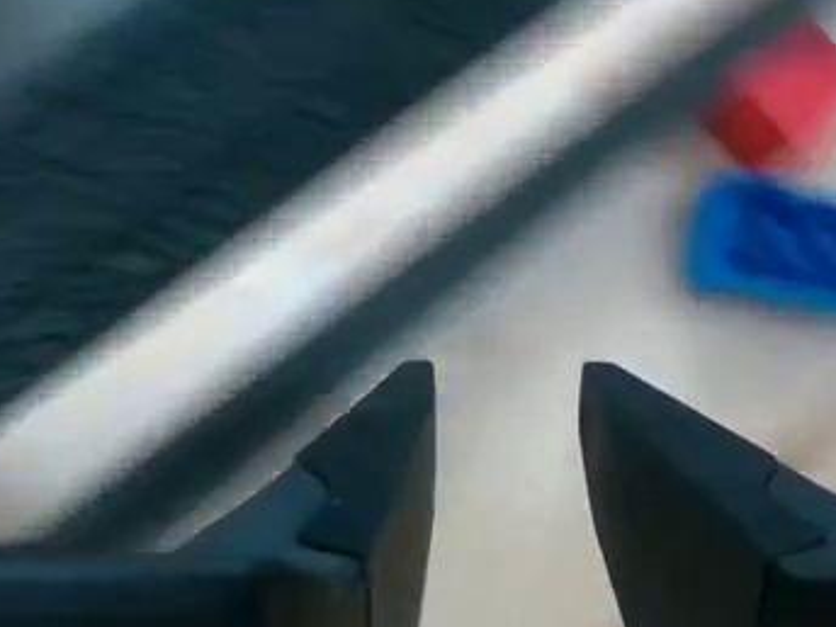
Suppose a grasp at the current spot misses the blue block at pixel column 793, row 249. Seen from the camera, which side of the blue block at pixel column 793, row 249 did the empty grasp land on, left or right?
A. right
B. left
B
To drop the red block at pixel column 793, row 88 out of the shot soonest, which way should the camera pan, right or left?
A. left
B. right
A
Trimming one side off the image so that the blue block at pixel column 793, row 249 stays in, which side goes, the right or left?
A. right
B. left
B
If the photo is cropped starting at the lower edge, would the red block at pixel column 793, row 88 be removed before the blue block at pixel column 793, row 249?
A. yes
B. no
B
